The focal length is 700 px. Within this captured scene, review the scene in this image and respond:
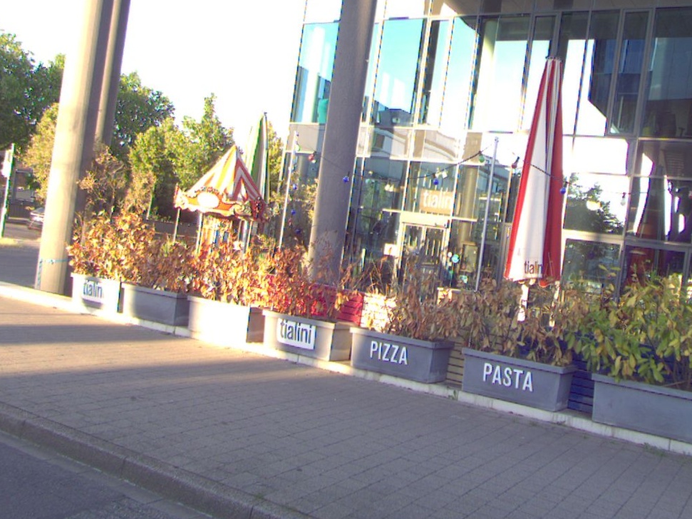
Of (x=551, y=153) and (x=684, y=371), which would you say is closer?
(x=684, y=371)

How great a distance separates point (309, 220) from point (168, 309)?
14.3 ft

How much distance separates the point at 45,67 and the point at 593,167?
79.2 m

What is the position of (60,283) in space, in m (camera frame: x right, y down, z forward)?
(-4.64, 0.37, 11.87)

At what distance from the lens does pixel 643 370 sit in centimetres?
622

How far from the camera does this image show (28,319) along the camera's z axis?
9163mm

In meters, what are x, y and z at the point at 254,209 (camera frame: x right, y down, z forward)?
(-1.48, -0.79, 11.69)

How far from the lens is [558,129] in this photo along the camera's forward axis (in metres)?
10.4

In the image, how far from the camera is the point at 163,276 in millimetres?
9433

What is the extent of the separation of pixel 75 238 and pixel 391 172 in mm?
10095

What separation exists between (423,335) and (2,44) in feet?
250

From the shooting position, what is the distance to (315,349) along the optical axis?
25.9 feet

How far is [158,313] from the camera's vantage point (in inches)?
364

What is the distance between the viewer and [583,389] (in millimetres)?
6680

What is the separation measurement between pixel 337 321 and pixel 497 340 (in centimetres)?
203

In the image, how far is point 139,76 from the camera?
3074 inches

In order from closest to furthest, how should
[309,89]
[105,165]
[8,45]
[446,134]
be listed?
[105,165] < [446,134] < [309,89] < [8,45]

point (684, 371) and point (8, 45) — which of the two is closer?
point (684, 371)

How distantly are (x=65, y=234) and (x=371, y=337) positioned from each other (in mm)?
6660

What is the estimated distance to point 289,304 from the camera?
28.9ft

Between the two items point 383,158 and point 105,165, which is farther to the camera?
point 383,158

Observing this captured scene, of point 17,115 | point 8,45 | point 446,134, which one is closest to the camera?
point 446,134

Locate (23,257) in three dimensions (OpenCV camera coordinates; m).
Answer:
(-8.90, -0.07, 20.29)
